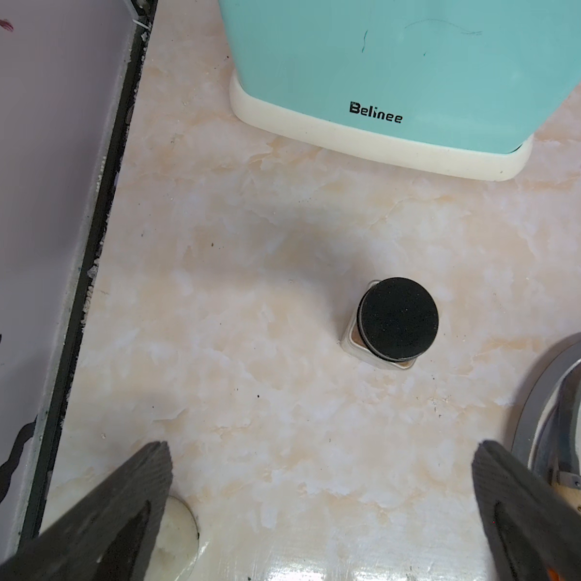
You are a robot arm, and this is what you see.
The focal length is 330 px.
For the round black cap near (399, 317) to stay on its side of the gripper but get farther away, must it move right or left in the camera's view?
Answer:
Right
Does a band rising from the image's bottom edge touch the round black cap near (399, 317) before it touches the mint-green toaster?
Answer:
Yes
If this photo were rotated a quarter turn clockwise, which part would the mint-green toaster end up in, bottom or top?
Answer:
Bottom
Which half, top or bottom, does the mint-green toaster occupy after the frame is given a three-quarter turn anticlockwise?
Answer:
Bottom
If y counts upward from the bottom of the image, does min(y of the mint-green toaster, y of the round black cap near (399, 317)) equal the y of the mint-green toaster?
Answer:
No
